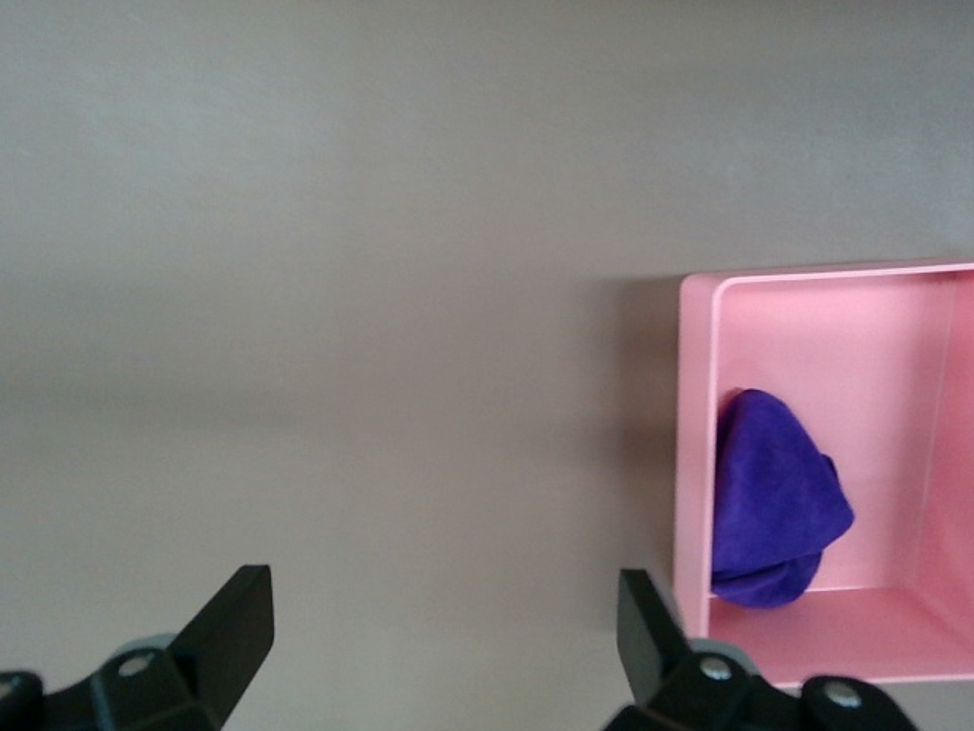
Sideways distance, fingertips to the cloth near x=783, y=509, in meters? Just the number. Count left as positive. -0.256
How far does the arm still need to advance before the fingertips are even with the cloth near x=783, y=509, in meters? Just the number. 0.311
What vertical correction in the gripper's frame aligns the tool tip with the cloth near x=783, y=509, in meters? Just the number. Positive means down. 0.095
